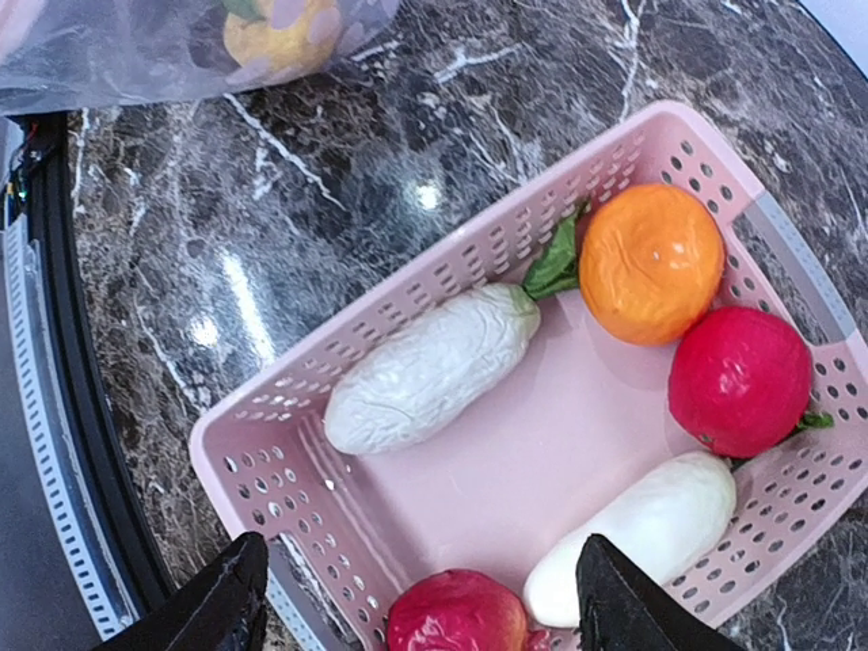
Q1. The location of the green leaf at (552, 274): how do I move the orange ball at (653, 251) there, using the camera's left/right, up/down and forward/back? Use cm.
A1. 4.4 left, 0.9 down, 2.7 forward

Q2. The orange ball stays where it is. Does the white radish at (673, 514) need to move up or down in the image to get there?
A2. up

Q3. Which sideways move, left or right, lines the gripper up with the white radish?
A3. right

